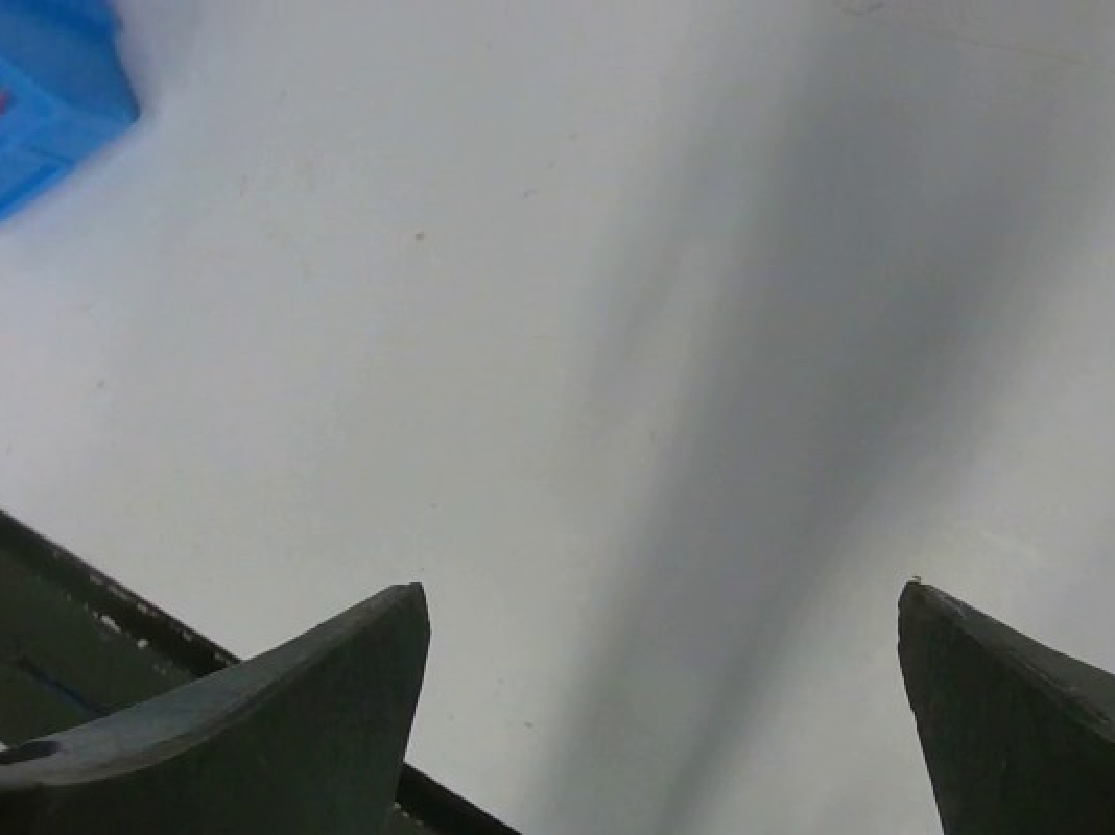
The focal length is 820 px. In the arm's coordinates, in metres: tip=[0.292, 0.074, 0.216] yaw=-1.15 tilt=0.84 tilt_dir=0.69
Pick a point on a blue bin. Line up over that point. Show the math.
Blue bin: at (61, 94)
Spot straight below the gripper: (804, 506)
Offset right in the image: about -0.328 m
Offset up in the image: about 0.184 m
Image right, in the arm's axes = (cos(yaw), sin(yaw)) = (cos(-1.15), sin(-1.15)) = (0.408, -0.913)
Image up, in the arm's axes = (-sin(yaw), cos(yaw)) = (0.913, 0.408)
Move = offset right * image right + offset up * image up = -0.328 * (0.408, -0.913) + 0.184 * (0.913, 0.408) = (0.034, 0.375) m
Goal = tip + move = (0.292, 0.074) + (0.034, 0.375) = (0.326, 0.449) m
Length of the move = sqrt(0.034^2 + 0.375^2) = 0.377 m
Lined up before moving (within 0.02 m)? 0.377 >= 0.02, so no
